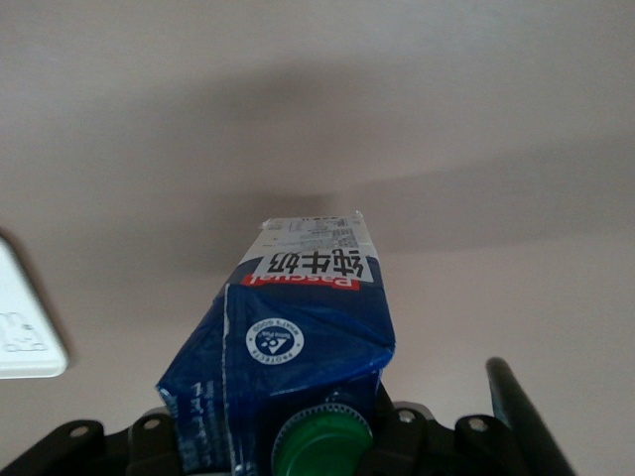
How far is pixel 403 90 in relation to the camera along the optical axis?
0.325m

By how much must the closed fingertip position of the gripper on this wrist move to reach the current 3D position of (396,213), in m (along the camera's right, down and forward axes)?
(0.085, -0.085, 0.211)

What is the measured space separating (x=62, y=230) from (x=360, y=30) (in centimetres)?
37.1

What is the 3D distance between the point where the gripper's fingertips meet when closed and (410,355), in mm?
320

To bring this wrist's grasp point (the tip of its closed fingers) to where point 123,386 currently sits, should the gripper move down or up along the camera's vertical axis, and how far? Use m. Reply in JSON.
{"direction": "down", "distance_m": 0.141}

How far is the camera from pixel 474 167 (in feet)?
1.139

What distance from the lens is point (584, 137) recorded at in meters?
0.327

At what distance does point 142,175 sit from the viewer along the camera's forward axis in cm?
38.0

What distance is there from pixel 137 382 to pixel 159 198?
0.278m

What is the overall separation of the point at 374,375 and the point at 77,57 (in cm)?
37.9

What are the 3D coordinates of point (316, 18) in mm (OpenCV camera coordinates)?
(-3, -178, 306)

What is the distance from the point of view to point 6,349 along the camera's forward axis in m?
0.496

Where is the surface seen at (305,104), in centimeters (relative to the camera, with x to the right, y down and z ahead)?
(-1.3, -11.9, 33.7)

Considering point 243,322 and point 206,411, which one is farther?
point 243,322

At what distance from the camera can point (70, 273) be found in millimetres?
443

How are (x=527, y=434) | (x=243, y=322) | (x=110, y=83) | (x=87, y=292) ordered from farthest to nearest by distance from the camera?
(x=87, y=292), (x=110, y=83), (x=243, y=322), (x=527, y=434)

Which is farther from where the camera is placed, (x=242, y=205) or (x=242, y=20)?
(x=242, y=205)

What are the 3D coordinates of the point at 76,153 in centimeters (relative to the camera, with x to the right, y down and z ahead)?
(-24.1, -8.6, 37.7)

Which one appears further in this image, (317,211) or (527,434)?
(317,211)

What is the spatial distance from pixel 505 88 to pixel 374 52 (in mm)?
113

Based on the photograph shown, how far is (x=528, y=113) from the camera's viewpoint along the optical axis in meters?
0.323

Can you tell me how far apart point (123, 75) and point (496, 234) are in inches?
14.86

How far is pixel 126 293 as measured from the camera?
0.448m

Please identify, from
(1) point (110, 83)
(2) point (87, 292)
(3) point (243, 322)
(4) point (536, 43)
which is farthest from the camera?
(2) point (87, 292)

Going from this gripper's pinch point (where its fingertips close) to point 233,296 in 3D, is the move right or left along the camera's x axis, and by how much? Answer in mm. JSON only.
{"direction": "left", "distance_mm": 20}

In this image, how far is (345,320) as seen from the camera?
122 millimetres

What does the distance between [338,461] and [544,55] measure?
0.337 m
